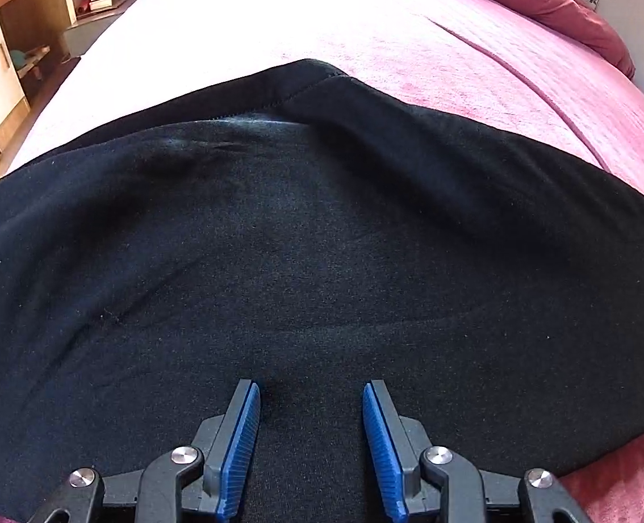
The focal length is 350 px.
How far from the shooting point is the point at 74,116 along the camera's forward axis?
0.752ft

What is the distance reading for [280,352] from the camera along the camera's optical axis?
0.414ft

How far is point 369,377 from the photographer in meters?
0.123

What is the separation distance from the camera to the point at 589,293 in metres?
0.150

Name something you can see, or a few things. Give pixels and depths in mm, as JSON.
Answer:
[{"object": "pink bed cover", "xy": [318, 23], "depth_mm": 333}]

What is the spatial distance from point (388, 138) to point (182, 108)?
12.7 cm

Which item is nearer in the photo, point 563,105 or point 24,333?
point 24,333

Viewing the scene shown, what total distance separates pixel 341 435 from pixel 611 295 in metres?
0.171

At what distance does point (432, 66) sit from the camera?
0.974ft

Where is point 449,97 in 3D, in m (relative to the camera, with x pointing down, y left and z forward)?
(-0.143, -0.110, 0.264)

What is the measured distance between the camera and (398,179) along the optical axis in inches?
6.71

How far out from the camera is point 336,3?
39.9 centimetres

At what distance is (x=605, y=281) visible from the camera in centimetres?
15.3

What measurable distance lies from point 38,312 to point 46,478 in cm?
7.4

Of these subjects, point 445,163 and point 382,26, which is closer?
point 445,163

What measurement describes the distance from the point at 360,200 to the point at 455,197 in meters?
0.048

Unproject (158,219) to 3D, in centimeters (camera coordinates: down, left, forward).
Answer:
(-2.1, 7.7, 15.2)

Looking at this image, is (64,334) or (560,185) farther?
(560,185)
